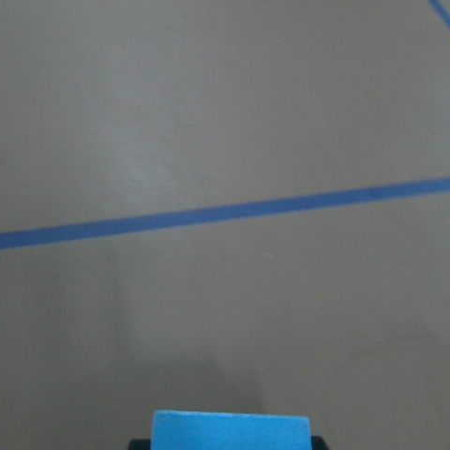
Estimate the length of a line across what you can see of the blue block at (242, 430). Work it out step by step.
Real size ≈ 5.4 cm
Endpoints: (153, 430), (309, 430)
Size in pixels = 309 − 153 = 156 px
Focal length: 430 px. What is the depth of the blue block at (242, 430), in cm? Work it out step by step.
Distance from the camera = focal length × real size ÷ size in pixels = 430 × 5.4 ÷ 156 = 14.9 cm
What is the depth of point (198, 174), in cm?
30.2
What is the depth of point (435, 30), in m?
0.374
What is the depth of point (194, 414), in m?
0.151
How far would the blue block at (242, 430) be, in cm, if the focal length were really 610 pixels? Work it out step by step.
Distance from the camera = focal length × real size ÷ size in pixels = 610 × 5.4 ÷ 156 = 21.1 cm
